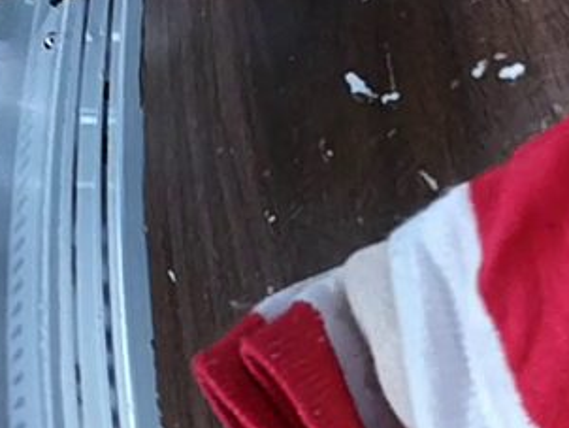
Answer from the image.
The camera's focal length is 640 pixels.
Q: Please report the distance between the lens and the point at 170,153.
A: 19.1 cm
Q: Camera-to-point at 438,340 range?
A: 7.9 cm
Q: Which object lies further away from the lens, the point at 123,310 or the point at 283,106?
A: the point at 123,310
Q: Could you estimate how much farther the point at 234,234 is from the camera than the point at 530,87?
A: 5.8 cm
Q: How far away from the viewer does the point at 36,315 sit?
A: 25.6 cm
